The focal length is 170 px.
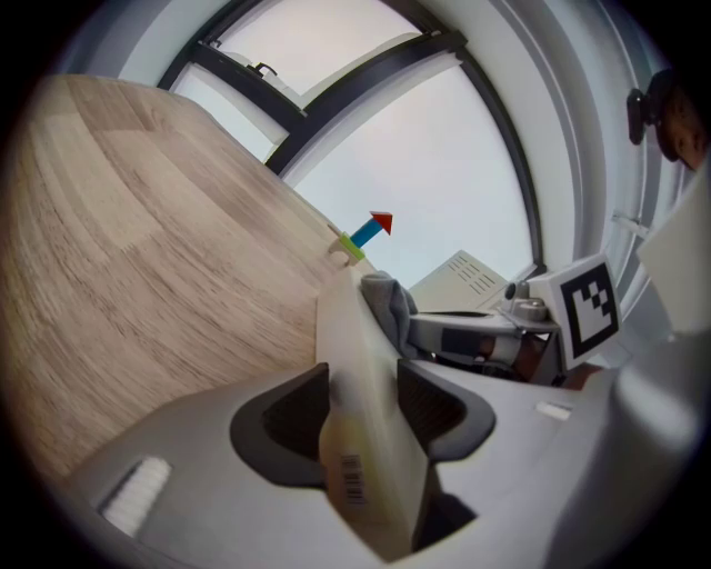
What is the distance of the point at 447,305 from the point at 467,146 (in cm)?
83.6

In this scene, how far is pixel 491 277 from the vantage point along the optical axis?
1.189 feet

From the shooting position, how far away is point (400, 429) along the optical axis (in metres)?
0.08

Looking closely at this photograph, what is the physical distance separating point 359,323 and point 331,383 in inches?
1.99

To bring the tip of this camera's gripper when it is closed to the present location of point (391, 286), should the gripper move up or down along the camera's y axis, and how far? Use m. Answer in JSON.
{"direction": "up", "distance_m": 0.051}

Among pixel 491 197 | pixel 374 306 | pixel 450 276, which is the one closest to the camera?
pixel 374 306

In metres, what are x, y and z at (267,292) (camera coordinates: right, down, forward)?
(-0.081, 0.009, 0.138)

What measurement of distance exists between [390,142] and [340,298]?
80.8 centimetres

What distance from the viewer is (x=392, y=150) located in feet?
2.08

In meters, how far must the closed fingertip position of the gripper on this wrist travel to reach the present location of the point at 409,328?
0.05

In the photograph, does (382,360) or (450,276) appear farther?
(450,276)

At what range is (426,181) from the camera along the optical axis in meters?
0.71

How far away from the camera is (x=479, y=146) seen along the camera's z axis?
0.61 meters

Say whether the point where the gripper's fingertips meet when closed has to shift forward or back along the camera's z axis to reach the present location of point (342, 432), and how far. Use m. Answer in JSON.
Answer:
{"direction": "back", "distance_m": 0.025}

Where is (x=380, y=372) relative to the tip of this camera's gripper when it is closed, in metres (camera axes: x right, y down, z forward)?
(0.007, 0.008, -0.004)

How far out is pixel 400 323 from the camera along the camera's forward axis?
13.6cm

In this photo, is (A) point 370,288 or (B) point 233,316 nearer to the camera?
(B) point 233,316

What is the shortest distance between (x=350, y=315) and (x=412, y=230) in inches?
32.59

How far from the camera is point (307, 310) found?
16.7 cm

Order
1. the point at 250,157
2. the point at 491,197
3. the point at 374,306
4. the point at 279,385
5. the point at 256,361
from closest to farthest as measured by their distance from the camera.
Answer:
the point at 279,385 < the point at 256,361 < the point at 374,306 < the point at 250,157 < the point at 491,197

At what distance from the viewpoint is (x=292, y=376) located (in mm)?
75

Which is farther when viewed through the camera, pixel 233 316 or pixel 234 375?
pixel 233 316

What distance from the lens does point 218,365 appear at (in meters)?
0.07

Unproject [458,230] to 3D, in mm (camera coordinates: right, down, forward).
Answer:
(579, -303, 862)

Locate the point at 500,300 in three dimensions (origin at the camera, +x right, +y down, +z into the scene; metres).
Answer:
(0.324, 0.040, 0.313)

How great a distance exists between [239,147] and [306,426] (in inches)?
20.42

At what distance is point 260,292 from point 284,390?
0.10m
